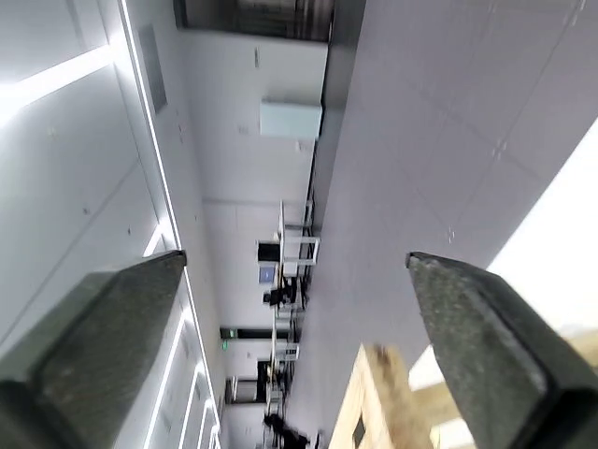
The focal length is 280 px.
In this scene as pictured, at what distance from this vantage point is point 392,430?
0.16 meters

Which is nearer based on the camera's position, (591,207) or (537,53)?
(591,207)

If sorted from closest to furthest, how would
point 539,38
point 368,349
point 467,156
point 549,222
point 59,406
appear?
1. point 59,406
2. point 368,349
3. point 549,222
4. point 539,38
5. point 467,156

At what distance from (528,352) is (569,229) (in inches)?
12.42

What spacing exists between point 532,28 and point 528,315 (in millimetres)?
1665

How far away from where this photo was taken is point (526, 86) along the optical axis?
1.17 m

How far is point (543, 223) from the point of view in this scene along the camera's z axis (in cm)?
30.3

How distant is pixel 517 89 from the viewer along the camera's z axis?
1.21 meters

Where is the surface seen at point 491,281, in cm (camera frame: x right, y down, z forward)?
(4.8, 1.0, 7.0)

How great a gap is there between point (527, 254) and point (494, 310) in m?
0.34

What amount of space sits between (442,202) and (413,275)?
1.82 metres

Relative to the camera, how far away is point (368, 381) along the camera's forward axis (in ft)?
0.65

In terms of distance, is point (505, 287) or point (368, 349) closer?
point (505, 287)

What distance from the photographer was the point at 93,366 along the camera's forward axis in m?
0.06

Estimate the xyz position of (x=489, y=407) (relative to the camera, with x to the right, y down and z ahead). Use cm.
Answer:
(4.3, 3.7, 6.3)

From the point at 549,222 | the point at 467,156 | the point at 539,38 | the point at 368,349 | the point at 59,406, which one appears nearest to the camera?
the point at 59,406

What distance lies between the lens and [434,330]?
3.31 inches

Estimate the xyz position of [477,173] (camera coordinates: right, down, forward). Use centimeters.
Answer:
(90.4, -33.6, 142.3)

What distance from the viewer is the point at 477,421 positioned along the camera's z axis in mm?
67

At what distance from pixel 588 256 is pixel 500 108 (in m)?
1.38

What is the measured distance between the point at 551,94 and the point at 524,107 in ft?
0.39

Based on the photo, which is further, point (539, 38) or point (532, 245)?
point (539, 38)

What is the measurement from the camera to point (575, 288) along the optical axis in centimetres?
27.0
